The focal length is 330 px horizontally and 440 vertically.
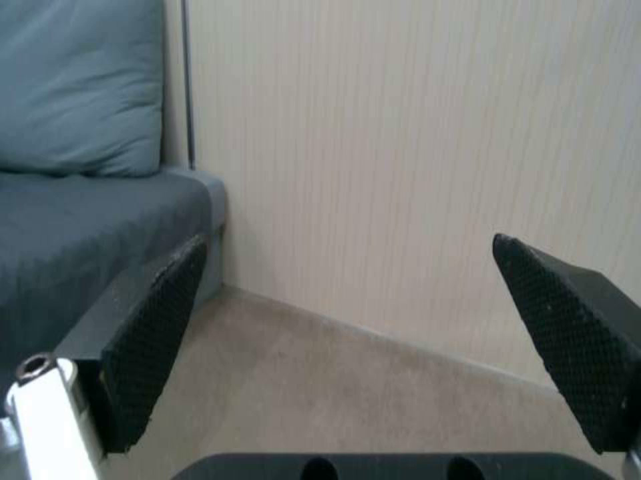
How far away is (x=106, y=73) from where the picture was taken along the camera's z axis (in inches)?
33.13

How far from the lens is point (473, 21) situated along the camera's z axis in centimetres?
67.5

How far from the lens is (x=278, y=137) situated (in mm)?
898

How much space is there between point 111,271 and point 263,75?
1.676 ft

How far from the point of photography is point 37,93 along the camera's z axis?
801mm

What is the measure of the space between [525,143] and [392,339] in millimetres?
502

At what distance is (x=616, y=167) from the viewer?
66.3cm

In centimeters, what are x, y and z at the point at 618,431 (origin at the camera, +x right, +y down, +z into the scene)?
(6.9, 3.4, 7.5)

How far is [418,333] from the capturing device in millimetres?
908

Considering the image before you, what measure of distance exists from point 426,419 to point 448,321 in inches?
8.86

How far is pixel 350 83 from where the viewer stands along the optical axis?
2.611ft

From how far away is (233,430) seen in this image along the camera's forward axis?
0.654 metres

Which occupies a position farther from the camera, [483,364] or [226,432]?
[483,364]

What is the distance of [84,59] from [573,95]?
3.737 ft

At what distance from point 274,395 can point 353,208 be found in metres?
0.405

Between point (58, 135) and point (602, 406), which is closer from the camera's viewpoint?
point (602, 406)

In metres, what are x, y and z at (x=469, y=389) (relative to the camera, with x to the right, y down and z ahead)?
(0.374, 0.288, 0.814)

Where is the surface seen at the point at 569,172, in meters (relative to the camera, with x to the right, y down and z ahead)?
(0.531, -0.105, 0.692)

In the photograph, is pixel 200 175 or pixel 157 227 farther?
pixel 200 175

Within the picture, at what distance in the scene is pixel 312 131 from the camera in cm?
86.1

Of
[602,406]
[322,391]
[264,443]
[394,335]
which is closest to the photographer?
[602,406]

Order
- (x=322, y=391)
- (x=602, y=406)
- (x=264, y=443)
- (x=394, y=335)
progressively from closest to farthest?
(x=602, y=406) → (x=264, y=443) → (x=322, y=391) → (x=394, y=335)

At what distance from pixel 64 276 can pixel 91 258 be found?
5.0cm
